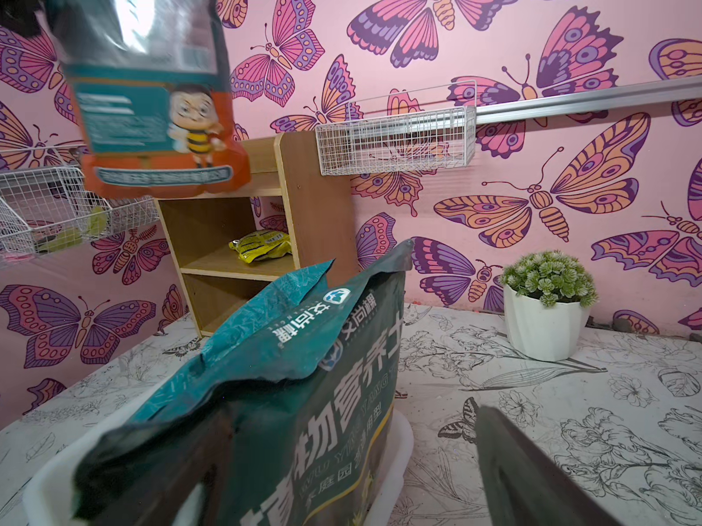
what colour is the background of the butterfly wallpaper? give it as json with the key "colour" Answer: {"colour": "pink"}
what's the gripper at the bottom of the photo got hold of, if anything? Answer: nothing, its jaws look open
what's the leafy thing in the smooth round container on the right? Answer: it's a small bushy green plant in a white pot.
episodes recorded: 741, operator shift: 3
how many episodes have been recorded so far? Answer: 741 episodes
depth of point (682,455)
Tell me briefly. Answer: From the viewpoint of this photo, point (682,455) is 0.365 m away.
